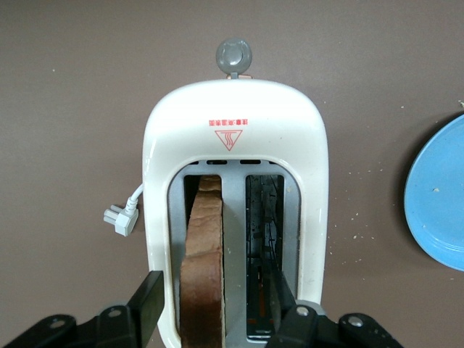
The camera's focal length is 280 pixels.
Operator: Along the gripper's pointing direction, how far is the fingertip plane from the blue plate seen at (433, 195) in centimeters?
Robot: The blue plate: 17.1 centimetres.
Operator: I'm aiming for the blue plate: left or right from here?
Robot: The answer is right.
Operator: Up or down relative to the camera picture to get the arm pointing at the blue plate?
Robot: The gripper should go up.
